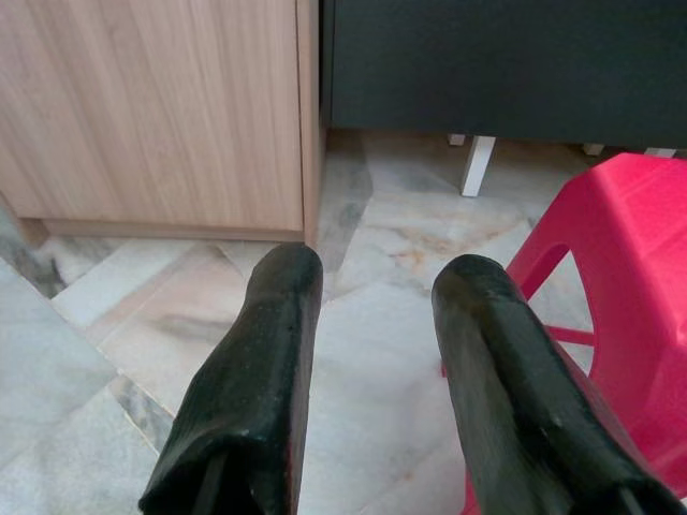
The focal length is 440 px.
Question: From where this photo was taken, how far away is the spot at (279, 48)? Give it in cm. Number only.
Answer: 59.2

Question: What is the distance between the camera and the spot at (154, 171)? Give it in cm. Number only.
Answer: 74.5

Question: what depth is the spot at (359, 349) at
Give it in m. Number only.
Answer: 0.764

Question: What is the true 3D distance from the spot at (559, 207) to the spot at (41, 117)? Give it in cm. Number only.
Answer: 74.7

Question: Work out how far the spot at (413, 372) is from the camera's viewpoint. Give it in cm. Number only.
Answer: 73.6

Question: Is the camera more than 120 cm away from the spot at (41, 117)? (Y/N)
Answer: N

